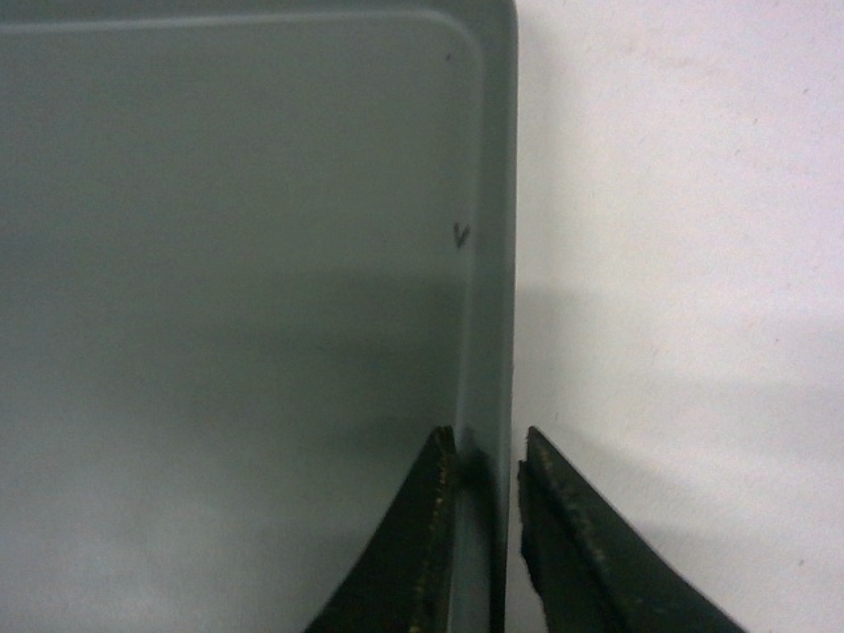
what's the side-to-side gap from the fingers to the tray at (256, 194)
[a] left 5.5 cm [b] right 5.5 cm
a
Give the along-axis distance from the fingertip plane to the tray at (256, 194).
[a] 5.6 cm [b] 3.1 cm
a
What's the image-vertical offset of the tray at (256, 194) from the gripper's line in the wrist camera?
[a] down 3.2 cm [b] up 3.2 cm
b
